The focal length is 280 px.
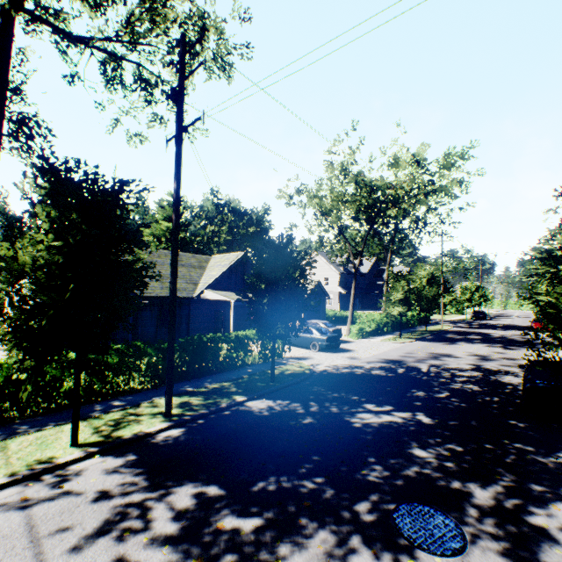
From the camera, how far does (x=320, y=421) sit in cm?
866

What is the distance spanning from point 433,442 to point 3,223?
3304 inches

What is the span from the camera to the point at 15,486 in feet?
18.3

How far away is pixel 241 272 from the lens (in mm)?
27609

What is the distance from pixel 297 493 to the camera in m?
5.55

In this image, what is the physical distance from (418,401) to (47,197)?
42.8ft

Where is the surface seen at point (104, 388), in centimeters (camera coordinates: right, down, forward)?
(-651, 397, 1038)

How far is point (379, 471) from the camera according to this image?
6.28 meters

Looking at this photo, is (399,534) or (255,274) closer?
(399,534)

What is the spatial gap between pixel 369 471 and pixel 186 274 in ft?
73.7

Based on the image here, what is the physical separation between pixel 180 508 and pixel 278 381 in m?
7.32

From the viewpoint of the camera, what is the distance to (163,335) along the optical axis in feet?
71.3

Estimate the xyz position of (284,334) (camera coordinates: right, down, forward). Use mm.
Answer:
(127, 2189, 11578)

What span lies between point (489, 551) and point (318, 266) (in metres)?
50.4

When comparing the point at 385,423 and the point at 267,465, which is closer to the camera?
the point at 267,465

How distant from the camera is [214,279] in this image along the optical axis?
2466cm

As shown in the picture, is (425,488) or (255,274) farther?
(255,274)

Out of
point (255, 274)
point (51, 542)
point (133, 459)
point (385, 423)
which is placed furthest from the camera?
point (255, 274)

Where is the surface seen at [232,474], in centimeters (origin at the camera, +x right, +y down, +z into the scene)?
(-105, 418, 607)

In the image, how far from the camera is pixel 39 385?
8.47 metres

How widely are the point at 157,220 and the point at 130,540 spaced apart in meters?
62.8

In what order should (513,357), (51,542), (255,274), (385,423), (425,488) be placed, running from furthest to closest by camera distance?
1. (513,357)
2. (255,274)
3. (385,423)
4. (425,488)
5. (51,542)

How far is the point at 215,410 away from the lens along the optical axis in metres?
9.18
